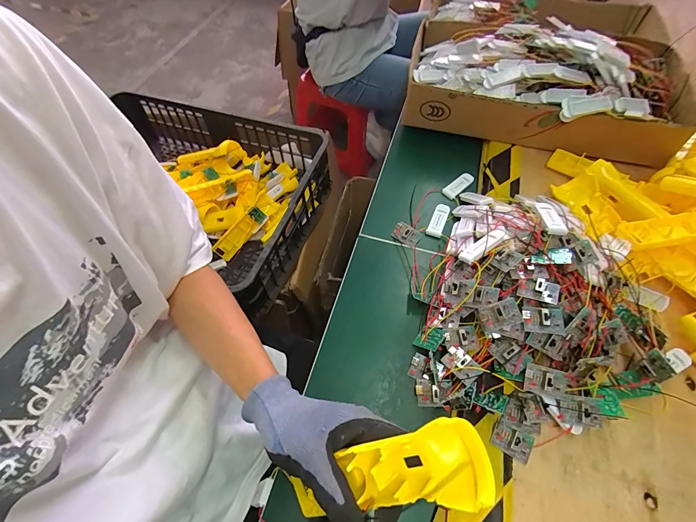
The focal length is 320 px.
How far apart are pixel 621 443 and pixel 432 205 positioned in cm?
33.6

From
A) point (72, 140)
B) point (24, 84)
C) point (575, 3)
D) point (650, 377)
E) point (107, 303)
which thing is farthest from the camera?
point (575, 3)

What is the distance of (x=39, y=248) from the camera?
0.686ft

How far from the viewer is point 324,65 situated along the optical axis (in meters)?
1.02

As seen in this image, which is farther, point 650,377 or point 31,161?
point 650,377

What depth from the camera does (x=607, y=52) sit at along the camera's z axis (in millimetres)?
450

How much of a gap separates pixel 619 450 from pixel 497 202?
29.1 cm

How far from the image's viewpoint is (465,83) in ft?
1.61

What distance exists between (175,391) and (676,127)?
2.290 ft

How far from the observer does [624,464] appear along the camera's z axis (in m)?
0.29

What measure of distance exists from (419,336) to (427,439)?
0.499ft

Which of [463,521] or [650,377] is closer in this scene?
[463,521]

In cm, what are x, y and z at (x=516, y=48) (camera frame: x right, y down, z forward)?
(25.0, -31.5, 48.1)

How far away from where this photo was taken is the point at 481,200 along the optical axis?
450mm

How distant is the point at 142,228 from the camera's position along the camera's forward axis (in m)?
0.31

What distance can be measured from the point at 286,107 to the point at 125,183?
180.5 centimetres

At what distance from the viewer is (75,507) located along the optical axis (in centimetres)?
25.2

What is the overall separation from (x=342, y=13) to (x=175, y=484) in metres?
1.08

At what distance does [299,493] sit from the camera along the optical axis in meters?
0.28

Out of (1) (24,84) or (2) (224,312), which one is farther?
(2) (224,312)

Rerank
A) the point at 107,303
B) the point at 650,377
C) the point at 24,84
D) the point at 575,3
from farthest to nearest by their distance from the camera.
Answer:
the point at 575,3
the point at 650,377
the point at 107,303
the point at 24,84

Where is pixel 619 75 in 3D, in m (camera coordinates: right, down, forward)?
(0.361, -0.247, 0.433)

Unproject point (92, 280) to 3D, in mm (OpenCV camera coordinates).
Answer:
(-200, 15, 254)
